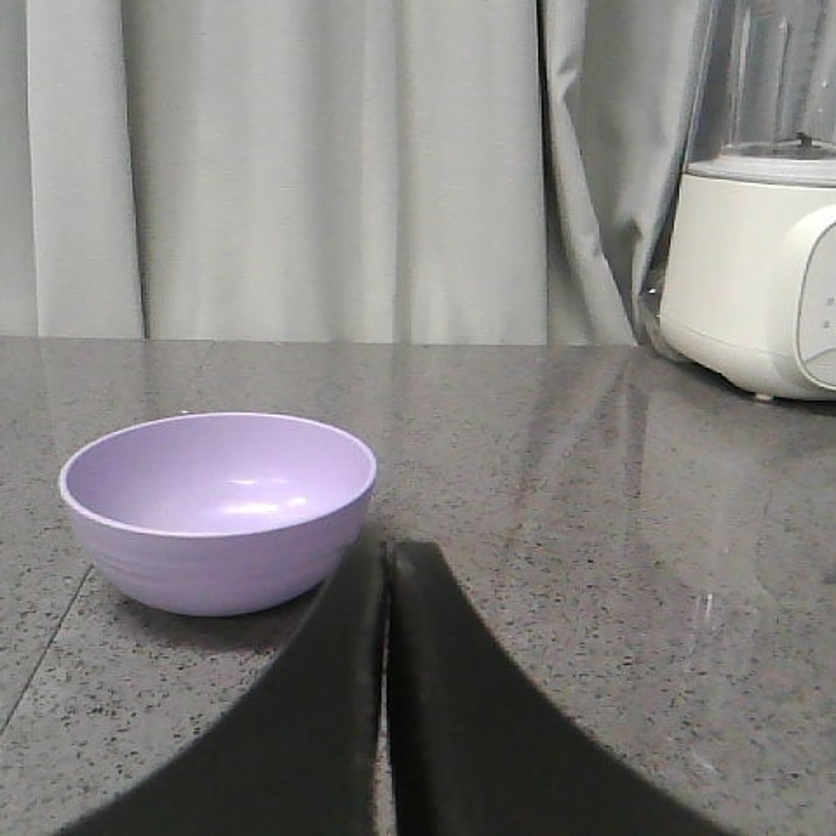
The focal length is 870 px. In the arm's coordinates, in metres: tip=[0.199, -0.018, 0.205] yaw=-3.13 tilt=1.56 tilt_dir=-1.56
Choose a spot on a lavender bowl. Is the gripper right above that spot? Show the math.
Lavender bowl: at (220, 512)
Spot straight below the gripper: below the picture
Gap right in the picture ≈ -0.066 m
Gap up in the picture ≈ 0.277 m
Picture right, in the arm's axes = (cos(yaw), sin(yaw)) = (cos(-3.13), sin(-3.13)) = (-1.000, -0.012)
Picture up, in the arm's axes = (-sin(yaw), cos(yaw)) = (0.012, -1.000)
Move = gap right · picture right + gap up · picture up = -0.066 · (-1.000, -0.012) + 0.277 · (0.012, -1.000) = (0.069, -0.276) m
Goal = tip + move = (0.199, -0.018) + (0.069, -0.276) = (0.268, -0.294) m
Distance to move = √(0.069² + (-0.276)²) = 0.284 m
Lined up (within 0.02 m)? 0.284 ≥ 0.02, so no
